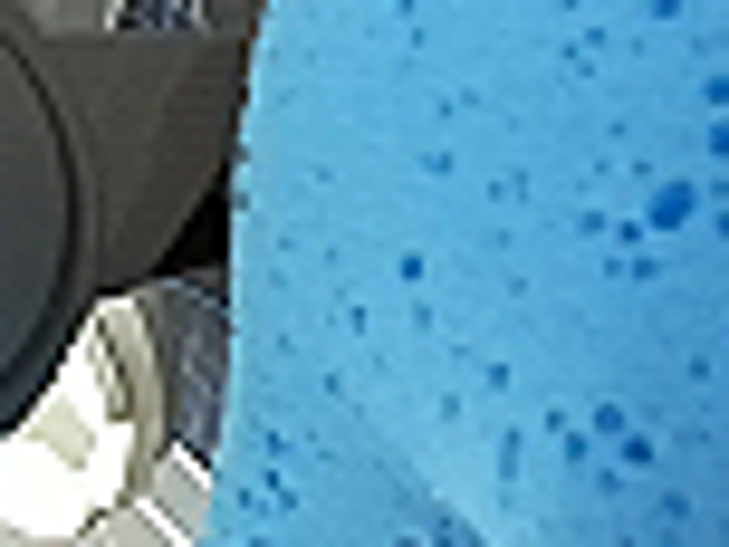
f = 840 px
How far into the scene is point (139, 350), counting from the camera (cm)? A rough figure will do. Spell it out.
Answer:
Seventy-four centimetres.
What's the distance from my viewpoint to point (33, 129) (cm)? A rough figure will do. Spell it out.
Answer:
Nineteen centimetres.
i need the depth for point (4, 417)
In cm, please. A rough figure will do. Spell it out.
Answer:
Twenty centimetres.
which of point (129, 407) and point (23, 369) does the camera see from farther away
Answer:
Point (129, 407).
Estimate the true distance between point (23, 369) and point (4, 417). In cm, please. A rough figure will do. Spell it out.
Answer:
One centimetre.
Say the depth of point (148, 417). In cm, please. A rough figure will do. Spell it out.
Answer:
Seventy-six centimetres.
